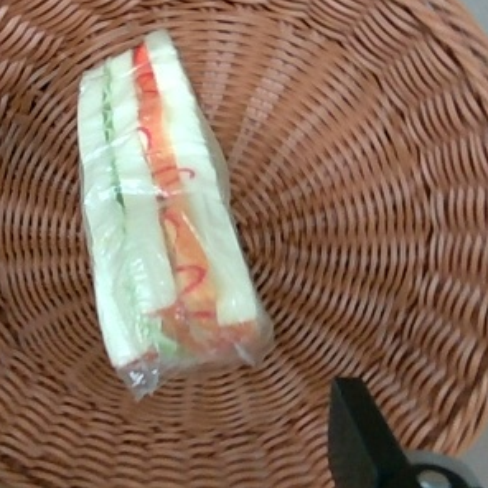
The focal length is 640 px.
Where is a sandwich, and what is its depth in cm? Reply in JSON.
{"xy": [160, 210], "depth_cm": 22.0}
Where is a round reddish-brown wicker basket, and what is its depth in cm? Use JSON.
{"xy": [388, 192], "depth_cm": 30.2}
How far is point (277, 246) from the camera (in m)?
0.310
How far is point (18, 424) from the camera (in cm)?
30.7
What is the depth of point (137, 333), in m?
0.200
